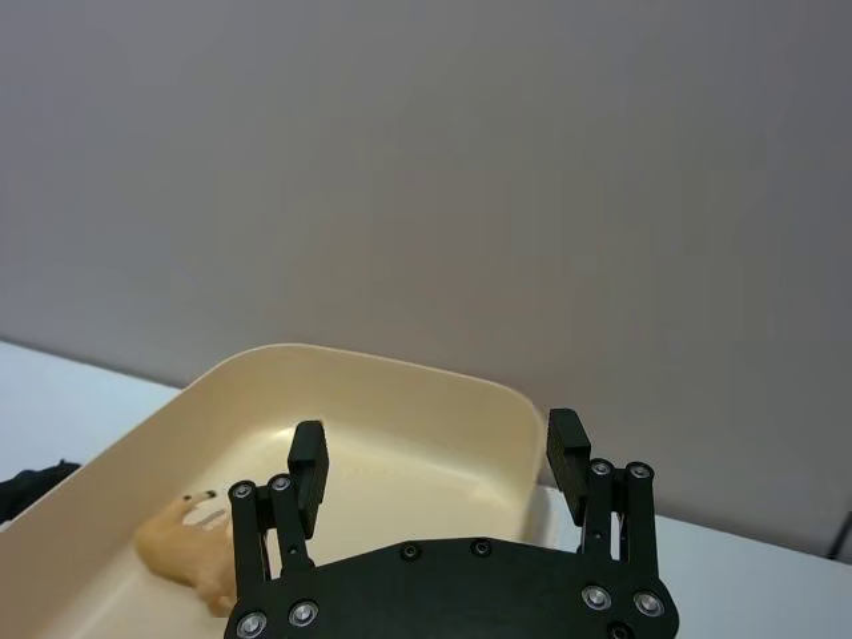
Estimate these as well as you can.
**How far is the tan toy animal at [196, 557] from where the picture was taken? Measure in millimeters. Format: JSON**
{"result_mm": 315}

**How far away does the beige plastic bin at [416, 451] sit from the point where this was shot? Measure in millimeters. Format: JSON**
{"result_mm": 397}

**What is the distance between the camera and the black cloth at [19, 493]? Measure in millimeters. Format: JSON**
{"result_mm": 339}

